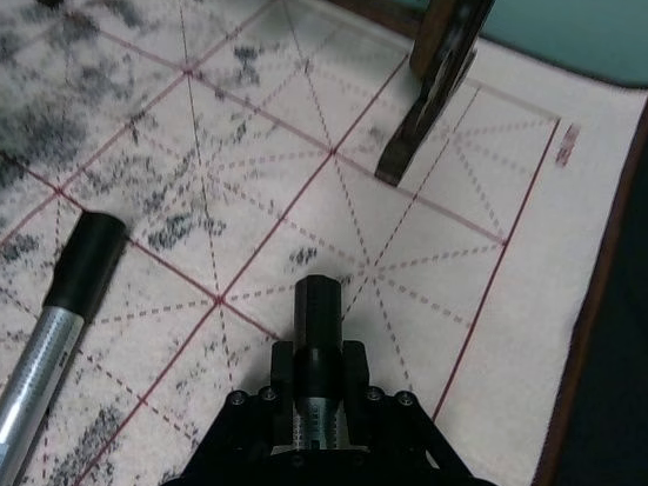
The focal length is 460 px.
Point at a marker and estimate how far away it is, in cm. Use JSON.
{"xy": [40, 364], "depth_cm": 17.2}
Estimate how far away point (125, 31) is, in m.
0.29
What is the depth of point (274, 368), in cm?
14.6
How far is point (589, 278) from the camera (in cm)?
21.7
